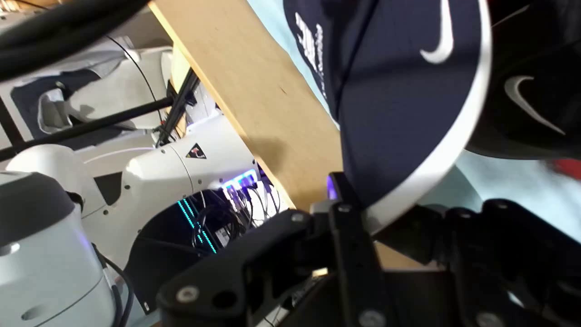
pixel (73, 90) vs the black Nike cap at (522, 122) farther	Pixel (73, 90)
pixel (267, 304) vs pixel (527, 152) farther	Pixel (527, 152)
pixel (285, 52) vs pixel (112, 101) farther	Pixel (112, 101)
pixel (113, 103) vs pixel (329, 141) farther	Pixel (113, 103)
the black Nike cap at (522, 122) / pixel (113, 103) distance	238.6 cm
